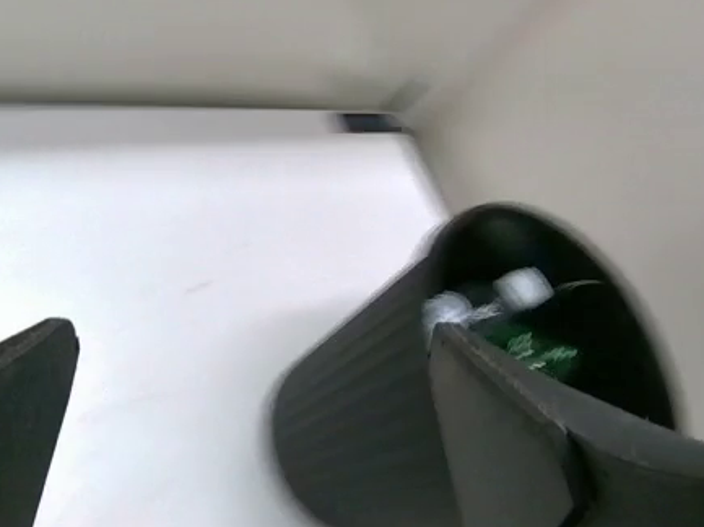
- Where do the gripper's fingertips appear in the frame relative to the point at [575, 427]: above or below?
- above
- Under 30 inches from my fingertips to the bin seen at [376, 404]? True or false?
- true
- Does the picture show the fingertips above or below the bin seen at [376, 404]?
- above
